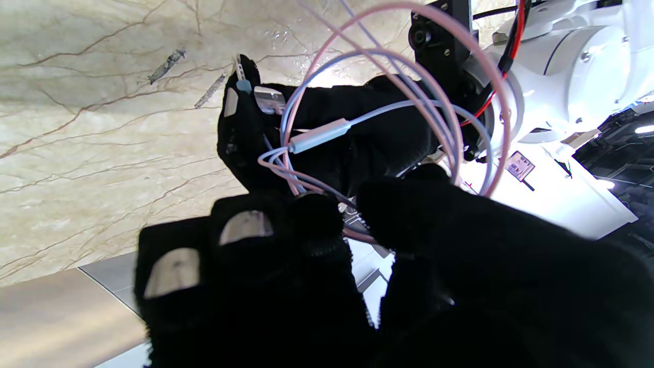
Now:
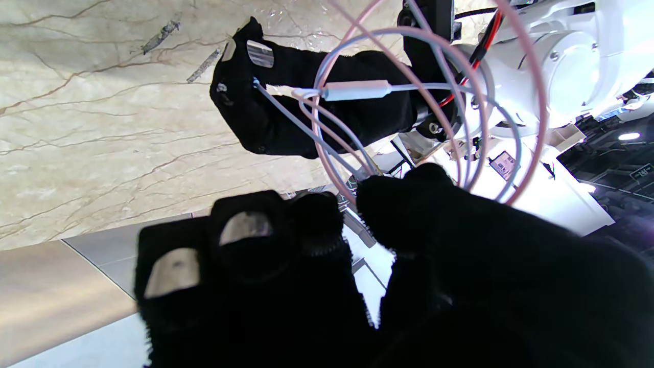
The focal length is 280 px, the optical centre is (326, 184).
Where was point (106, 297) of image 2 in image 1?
[121, 324]
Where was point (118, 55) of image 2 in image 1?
[126, 87]
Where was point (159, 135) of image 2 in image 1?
[169, 160]
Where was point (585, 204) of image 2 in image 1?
[605, 201]
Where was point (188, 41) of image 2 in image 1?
[194, 67]
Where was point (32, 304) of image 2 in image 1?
[50, 334]
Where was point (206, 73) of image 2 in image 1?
[213, 98]
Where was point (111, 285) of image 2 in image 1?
[126, 311]
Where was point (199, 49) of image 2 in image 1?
[205, 75]
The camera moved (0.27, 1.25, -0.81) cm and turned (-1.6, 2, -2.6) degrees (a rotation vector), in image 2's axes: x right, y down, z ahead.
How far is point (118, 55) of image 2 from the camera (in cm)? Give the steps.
Match in image 1: (126, 87)
Lens distortion: small
Without the rotation = (126, 87) rotated by (1.6, -2, 2.6) degrees = (114, 66)
Shift in y = 66 - 55 = 11 px
Pixels from centre = 66 - 184 = -118 px
Depth = (focal length * move down - pixels from centre * move ahead) / shift = (280 * 1.25 - (-118) * (-0.81)) / 11 = (350 - 95.58) / 11 = 254.42 / 11 = 23.1 cm
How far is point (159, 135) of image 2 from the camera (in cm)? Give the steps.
Match in image 1: (169, 160)
Lens distortion: small
Without the rotation = (169, 160) rotated by (1.6, -2, 2.6) degrees = (157, 144)
Shift in y = 144 - 135 = 9 px, too small to triangulate
Depth by eye ≈ 33.5 cm
